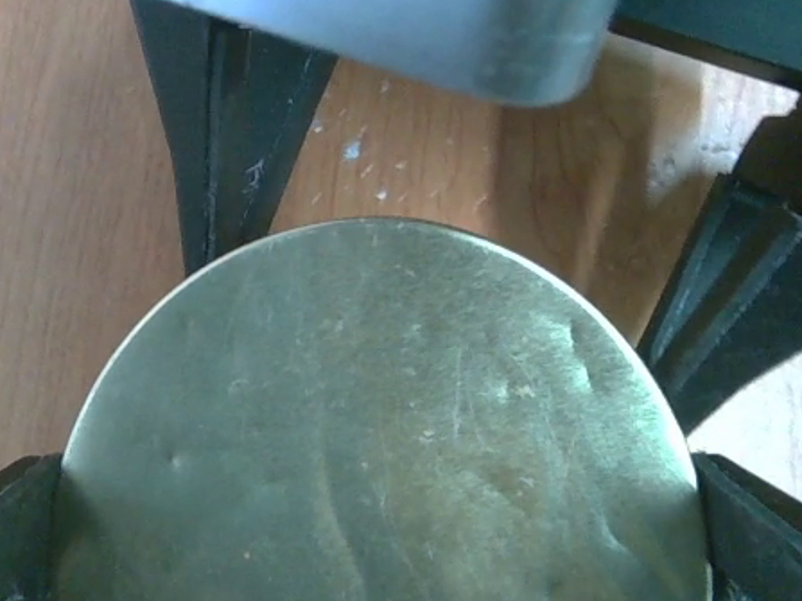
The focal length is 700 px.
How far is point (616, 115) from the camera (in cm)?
16.3
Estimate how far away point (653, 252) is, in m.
0.157
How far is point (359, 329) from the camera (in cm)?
9.1
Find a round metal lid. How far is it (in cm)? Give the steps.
Pixel: (370, 452)
Edges: (69, 447), (686, 447)
Apparent size = 686 - 69 = 617 px
Actual size ≈ 7.8 cm
Distance = focal length * actual size / apparent size = 700 * 7.8 / 617 = 8.8 cm
